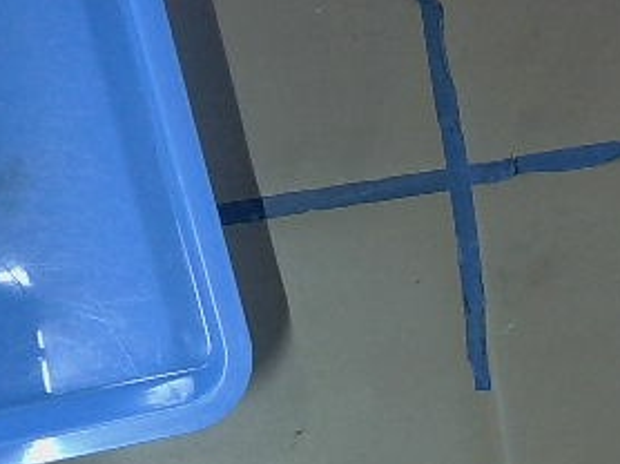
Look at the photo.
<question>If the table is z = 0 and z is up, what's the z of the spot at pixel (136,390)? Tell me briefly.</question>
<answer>It's 0 mm up.</answer>
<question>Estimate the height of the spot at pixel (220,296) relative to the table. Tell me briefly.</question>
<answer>It's 31 mm up.</answer>
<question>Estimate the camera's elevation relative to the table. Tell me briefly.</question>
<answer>The camera is at 481 mm.</answer>
